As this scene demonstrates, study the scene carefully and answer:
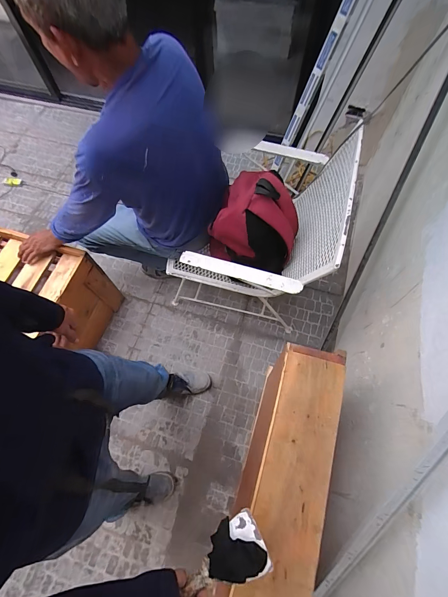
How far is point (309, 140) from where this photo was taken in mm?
1604

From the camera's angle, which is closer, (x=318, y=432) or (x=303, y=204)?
(x=318, y=432)

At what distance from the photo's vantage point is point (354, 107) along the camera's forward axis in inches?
52.91

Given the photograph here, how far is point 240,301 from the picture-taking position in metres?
1.367

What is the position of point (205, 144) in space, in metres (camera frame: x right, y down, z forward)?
(-0.051, -0.424, 0.795)

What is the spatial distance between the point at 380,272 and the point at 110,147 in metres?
0.910

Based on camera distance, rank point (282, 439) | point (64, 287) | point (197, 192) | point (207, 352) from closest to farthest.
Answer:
point (282, 439) < point (197, 192) < point (64, 287) < point (207, 352)

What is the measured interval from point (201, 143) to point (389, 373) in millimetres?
789

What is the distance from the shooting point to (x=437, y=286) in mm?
644

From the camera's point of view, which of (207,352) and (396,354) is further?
(207,352)

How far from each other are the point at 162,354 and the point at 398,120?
1.475 m

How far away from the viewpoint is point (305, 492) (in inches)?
23.00

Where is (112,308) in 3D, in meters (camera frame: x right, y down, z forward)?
(-0.538, 0.049, 1.398)

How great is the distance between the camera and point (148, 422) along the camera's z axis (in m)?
1.209

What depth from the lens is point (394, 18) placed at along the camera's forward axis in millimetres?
948

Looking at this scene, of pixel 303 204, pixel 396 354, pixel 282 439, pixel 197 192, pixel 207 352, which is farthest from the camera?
pixel 207 352

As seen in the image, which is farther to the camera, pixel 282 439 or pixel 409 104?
pixel 409 104

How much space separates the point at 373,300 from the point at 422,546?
692 millimetres

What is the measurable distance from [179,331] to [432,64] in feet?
4.603

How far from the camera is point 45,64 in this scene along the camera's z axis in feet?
6.407

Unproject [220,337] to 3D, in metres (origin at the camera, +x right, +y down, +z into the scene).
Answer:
(-0.017, 0.184, 1.354)

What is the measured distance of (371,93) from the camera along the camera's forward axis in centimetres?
127.1

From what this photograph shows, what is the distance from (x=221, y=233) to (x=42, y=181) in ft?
4.955
